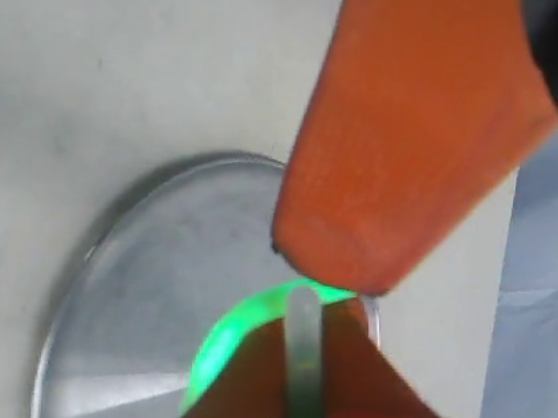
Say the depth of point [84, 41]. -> 32.8 centimetres
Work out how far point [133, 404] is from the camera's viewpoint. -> 33.9 centimetres
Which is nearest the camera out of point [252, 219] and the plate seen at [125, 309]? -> The plate seen at [125, 309]
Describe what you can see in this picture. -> A round, silvery-grey plate-like object lies on a pale surface, with orange-red gripper parts reaching over it and a bright green curved strip near their tips.
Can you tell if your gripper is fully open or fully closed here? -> No, this view is too blurry and close up to tell for certain.
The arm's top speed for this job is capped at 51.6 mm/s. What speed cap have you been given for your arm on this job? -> My arm's speed is capped at 51.6 mm/s.
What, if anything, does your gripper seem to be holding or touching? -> It may be touching a bright green curved strip, but a firm grasp can't be confirmed from this view.
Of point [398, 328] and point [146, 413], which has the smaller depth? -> Point [146, 413]
